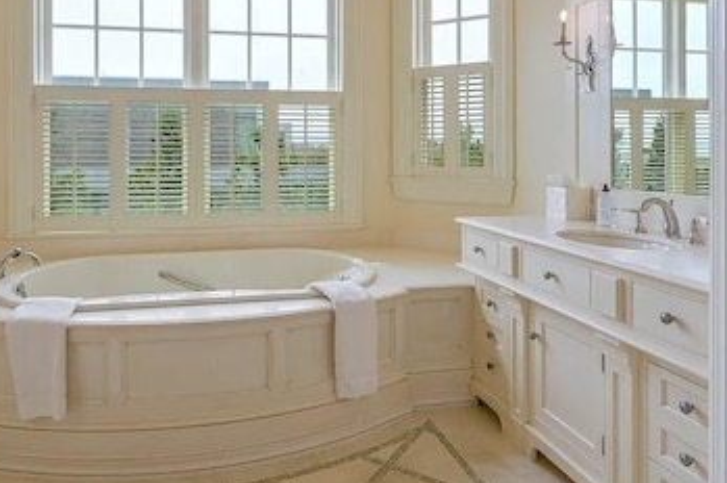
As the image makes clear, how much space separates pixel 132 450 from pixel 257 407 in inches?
19.2

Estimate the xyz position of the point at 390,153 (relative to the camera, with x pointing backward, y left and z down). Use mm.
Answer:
(-3760, -156, -577)

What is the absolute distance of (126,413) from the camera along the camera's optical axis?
2206 millimetres

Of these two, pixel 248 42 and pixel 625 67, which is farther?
pixel 248 42

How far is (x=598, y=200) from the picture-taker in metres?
2.69

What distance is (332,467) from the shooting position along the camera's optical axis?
238 cm

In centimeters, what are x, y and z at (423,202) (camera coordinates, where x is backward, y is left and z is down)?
(-372, -36, -25)

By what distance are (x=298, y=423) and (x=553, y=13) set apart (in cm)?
232

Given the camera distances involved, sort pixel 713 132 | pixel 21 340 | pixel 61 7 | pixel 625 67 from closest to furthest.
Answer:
pixel 713 132 → pixel 21 340 → pixel 625 67 → pixel 61 7

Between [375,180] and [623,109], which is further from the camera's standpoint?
[375,180]

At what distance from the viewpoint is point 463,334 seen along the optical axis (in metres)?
2.98

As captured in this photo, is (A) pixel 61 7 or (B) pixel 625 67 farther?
(A) pixel 61 7

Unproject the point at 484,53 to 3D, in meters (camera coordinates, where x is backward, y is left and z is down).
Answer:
(-3.44, -0.69, -1.11)

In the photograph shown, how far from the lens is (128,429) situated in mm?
2207

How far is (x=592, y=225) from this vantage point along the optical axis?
2628 mm

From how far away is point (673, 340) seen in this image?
1715 millimetres

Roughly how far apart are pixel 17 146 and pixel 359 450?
240cm

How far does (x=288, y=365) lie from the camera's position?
94.6 inches

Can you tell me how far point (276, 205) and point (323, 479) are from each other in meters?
1.76

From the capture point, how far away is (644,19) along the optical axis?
2.42 metres

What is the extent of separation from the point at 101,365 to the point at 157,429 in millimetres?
324

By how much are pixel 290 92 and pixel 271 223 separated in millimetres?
823

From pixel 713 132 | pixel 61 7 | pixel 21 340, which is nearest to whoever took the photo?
pixel 713 132
